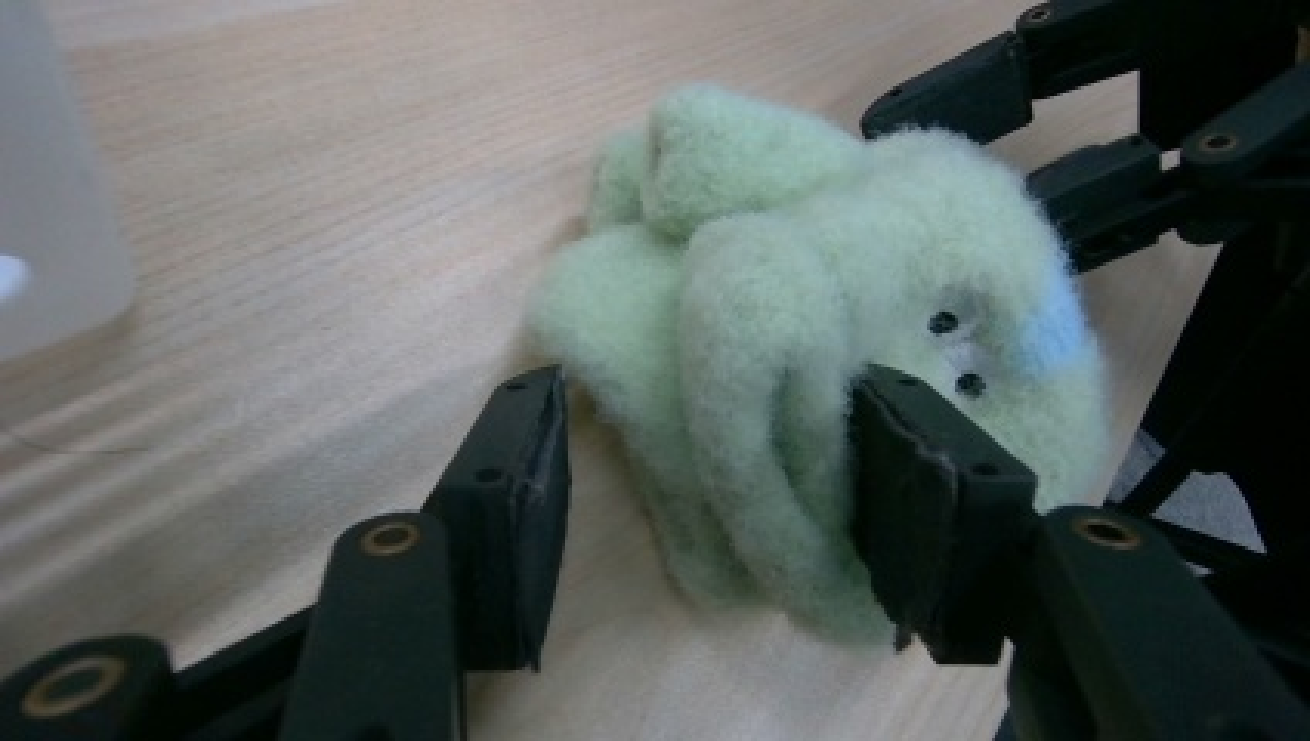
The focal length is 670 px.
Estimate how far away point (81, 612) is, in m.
0.080
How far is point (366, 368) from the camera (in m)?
0.106
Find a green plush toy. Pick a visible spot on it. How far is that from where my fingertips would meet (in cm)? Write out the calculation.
Where the fingertips would meet: pixel (712, 415), depth ≈ 11.4 cm
Green plush toy: pixel (811, 257), depth ≈ 8.8 cm
Forward = object depth - fingertip depth = 8.8 - 11.4 = -2.6 cm
Right of the fingertips ≈ 1.1 cm
Down from the fingertips ≈ -2.2 cm
Straight-line distance = sqrt(forward^2 + right^2 + down^2) = sqrt((-2.6)^2 + 1.1^2 + (-2.2)^2) = 3.6 cm
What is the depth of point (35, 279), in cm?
7.4
